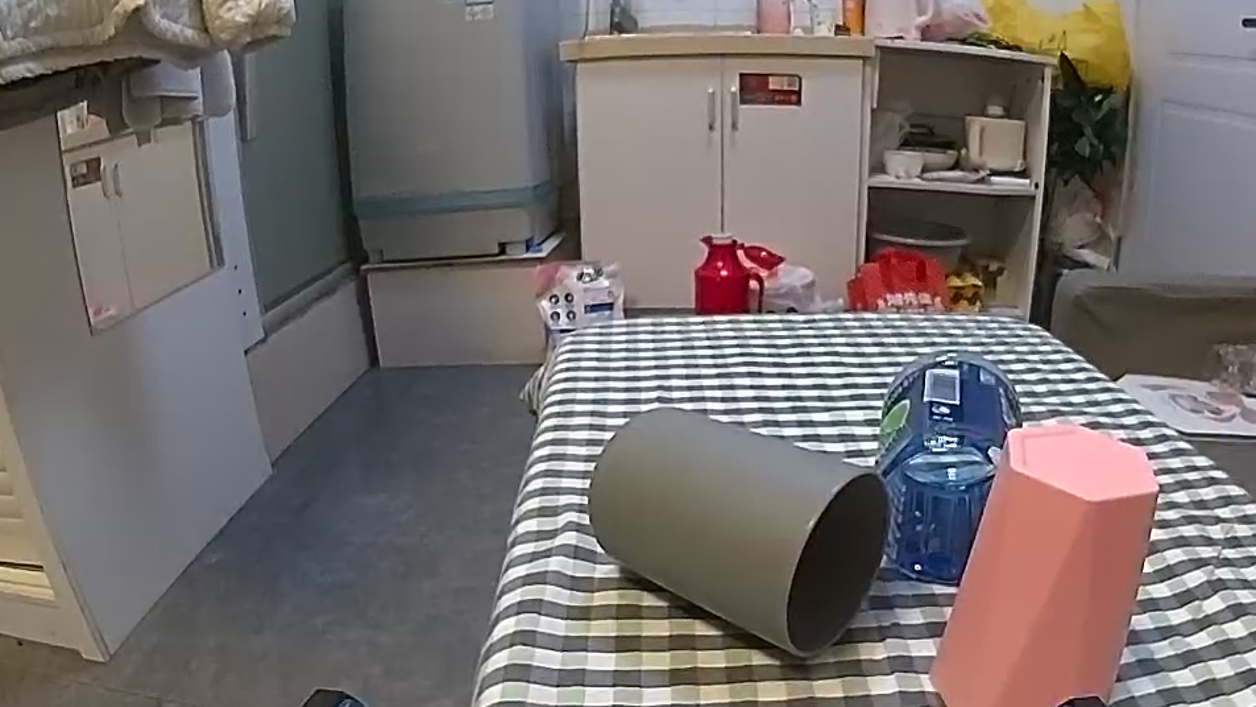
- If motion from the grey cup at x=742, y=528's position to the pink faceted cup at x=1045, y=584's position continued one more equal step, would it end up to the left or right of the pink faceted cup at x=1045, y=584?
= right
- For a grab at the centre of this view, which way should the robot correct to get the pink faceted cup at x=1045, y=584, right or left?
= right
